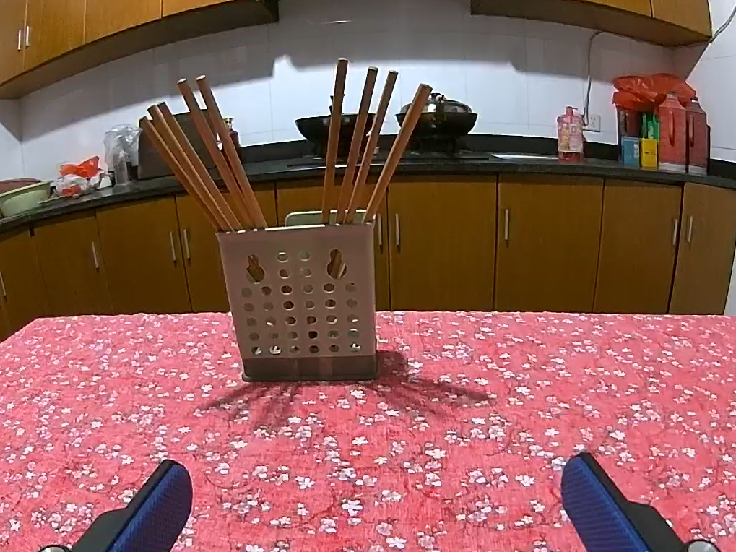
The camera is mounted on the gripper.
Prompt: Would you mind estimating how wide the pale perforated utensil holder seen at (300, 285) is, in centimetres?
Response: around 12.8 centimetres

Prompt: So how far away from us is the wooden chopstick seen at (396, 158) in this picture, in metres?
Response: around 0.320 metres

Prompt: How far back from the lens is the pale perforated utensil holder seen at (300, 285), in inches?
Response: around 14.7 inches

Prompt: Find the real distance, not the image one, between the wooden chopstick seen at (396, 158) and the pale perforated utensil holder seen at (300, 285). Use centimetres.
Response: around 13.3 centimetres

